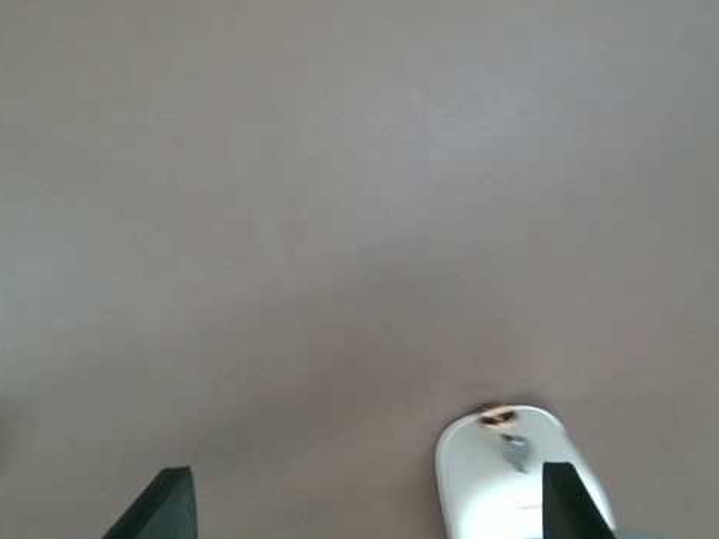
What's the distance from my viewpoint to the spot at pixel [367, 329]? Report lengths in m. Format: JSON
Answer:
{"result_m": 0.62}
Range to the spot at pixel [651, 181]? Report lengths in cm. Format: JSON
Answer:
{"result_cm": 58}
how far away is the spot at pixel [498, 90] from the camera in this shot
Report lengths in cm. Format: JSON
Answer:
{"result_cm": 58}
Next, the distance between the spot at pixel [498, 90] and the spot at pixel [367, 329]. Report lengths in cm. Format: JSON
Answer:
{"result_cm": 28}
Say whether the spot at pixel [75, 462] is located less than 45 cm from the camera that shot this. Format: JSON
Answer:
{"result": false}
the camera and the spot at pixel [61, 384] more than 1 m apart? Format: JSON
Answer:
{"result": false}
